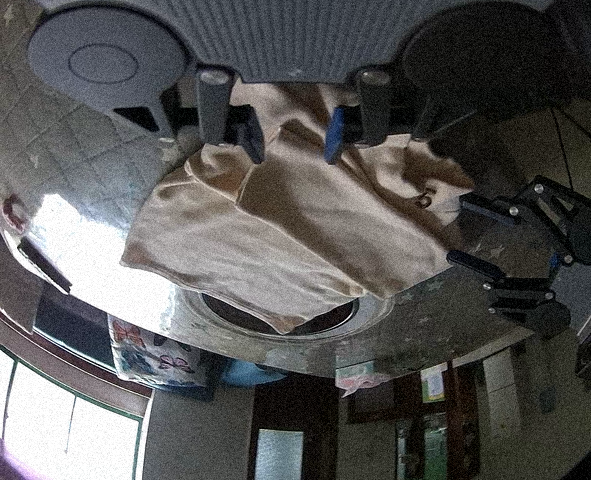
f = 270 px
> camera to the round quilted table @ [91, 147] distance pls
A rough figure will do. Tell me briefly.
Maybe 20 cm.
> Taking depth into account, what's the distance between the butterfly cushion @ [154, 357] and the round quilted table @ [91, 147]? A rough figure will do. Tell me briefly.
Estimated: 153 cm.
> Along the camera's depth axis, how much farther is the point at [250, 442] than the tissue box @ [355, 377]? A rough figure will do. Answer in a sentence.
My estimate is 102 cm.
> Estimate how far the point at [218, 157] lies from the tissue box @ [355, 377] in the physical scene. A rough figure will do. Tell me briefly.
approx 61 cm
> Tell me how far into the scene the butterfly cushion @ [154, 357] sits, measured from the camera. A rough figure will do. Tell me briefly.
About 130 cm.
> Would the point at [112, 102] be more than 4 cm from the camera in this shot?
Yes.
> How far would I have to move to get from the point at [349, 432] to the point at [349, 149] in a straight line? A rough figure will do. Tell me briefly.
Straight line: 277 cm.
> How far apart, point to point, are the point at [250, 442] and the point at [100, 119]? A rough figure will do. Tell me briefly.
Close to 229 cm.
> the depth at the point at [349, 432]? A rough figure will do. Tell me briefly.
Looks like 201 cm.
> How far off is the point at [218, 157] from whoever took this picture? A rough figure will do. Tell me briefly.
Estimated at 19 cm.
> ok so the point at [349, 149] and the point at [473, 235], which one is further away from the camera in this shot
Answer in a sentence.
The point at [473, 235] is farther.
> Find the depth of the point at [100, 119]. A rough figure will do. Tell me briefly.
Somewhere near 18 cm.
